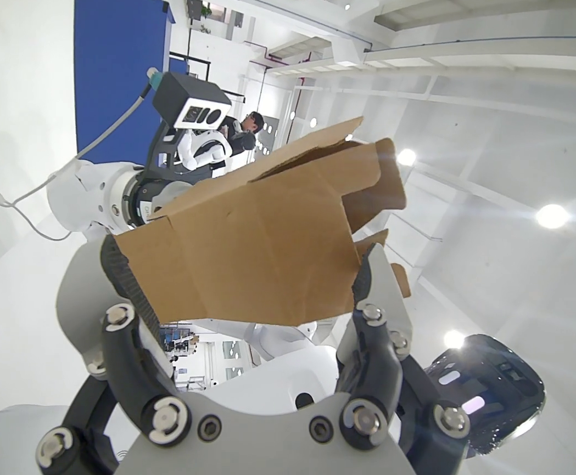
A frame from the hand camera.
Please report the distance between the lens and the spot at [443, 188]. Measure in m.
approximately 4.65 metres
depth of the spot at [430, 121]
Measure in m.
approximately 4.92 metres
I'm trying to tell which is farther from the camera, the spot at [537, 154] or the spot at [421, 321].
the spot at [421, 321]
